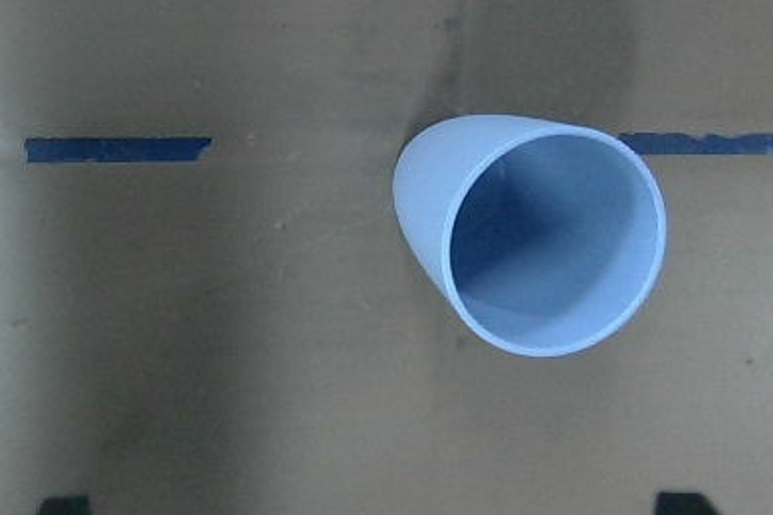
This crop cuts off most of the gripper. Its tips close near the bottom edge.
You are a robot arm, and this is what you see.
* **TCP line-up move for the cup at (532, 218):** Right 8.3 centimeters, up 1.4 centimeters.
* **fingertip plane to the cup at (532, 218):** 23.0 centimeters.
